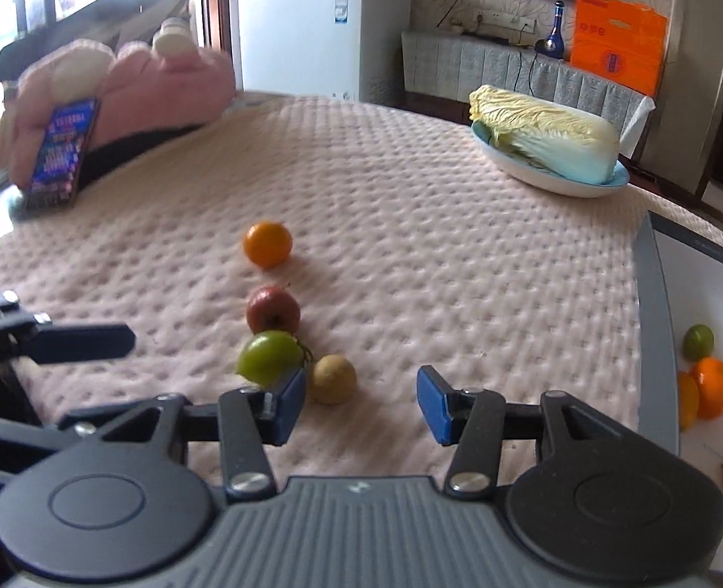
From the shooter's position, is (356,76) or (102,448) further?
(356,76)

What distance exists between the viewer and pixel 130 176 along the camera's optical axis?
1.192 feet

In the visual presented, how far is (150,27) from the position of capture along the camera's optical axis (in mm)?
822

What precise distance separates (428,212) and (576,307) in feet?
0.481

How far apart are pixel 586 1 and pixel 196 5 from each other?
212.7cm

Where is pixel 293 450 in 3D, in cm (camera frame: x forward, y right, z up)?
(16.0, -3.1, -7.2)

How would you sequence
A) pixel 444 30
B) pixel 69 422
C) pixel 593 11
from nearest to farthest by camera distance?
pixel 69 422 < pixel 593 11 < pixel 444 30

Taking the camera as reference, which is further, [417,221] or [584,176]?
[584,176]

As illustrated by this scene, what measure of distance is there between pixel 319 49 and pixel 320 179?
163.2 centimetres

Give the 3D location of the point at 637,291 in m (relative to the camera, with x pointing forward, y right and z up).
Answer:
(0.242, 0.222, 0.000)

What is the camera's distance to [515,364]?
0.199 meters

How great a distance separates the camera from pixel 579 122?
12.83 inches

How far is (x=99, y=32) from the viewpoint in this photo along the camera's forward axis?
69.5cm

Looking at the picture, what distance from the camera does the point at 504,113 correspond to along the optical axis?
0.382m

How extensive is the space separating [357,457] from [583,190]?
332 millimetres

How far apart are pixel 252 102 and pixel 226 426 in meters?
0.622

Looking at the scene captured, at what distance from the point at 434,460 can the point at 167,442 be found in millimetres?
127

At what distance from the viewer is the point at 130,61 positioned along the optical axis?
1.191 ft

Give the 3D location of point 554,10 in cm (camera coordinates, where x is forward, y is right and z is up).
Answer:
(125.9, 95.2, 137.7)

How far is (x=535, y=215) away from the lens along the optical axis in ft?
1.046

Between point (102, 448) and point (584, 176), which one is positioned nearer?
point (102, 448)

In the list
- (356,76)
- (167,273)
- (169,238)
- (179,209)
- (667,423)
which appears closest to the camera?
(667,423)

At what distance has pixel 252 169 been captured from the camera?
1.199 ft
